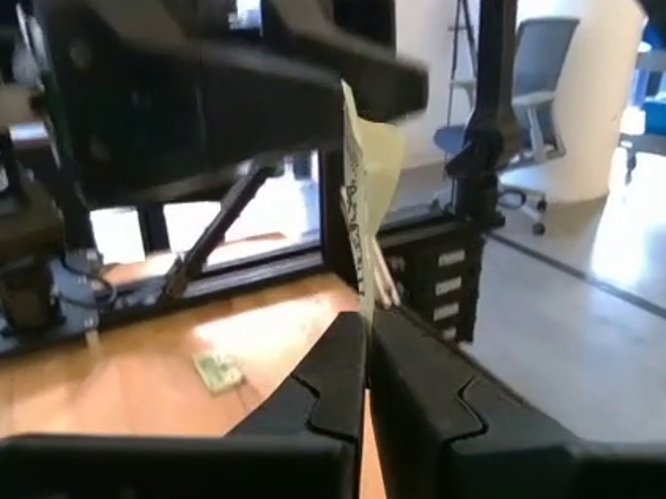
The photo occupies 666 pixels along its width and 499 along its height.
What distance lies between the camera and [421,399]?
68mm

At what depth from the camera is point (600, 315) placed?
7.065ft

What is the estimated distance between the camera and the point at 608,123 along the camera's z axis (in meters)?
3.086

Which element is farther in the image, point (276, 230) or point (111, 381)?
point (276, 230)

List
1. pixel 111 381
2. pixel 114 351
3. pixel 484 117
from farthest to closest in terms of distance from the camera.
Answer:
pixel 484 117 → pixel 114 351 → pixel 111 381

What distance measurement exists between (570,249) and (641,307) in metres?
0.609

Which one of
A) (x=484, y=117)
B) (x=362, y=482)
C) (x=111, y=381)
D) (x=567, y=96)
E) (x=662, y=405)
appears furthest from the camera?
(x=567, y=96)

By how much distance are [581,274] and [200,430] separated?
2.440 metres

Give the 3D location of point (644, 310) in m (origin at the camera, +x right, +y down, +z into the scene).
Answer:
(1.288, 0.255, 2.188)

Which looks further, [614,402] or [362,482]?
[614,402]

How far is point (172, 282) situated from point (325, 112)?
0.504m

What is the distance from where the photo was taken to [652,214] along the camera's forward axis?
317.3cm

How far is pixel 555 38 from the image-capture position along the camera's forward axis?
9.177 feet

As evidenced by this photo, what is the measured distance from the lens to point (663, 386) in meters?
1.749

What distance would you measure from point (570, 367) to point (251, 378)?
166.8cm

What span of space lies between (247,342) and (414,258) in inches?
11.66

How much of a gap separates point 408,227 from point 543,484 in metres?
0.732

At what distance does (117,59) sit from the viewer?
0.423 ft

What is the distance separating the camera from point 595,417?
1.614 meters

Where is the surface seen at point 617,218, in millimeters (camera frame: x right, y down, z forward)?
(1692, -188, 3137)

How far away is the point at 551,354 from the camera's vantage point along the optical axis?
1915 mm

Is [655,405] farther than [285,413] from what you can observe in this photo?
Yes

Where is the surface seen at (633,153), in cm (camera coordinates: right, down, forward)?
(207.6, -66.7, 364.6)
